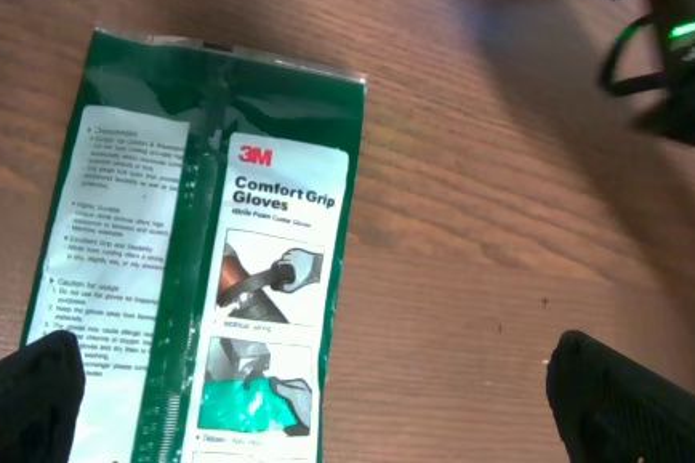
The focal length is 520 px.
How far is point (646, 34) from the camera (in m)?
0.406
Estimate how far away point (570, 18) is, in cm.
38.0
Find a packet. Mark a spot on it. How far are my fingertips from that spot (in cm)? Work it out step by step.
Where the fingertips would meet: at (306, 360), depth ≈ 9.5 cm
Packet: at (188, 279), depth ≈ 23.0 cm
Forward = object depth - fingertip depth = 23.0 - 9.5 = 13.5 cm
Right of the fingertips ≈ -5.4 cm
Down from the fingertips ≈ 1.2 cm
Straight-line distance = √(forward² + right² + down²) = √(13.5² + (-5.4)² + 1.2²) = 14.6 cm
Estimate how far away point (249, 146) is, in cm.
24.7
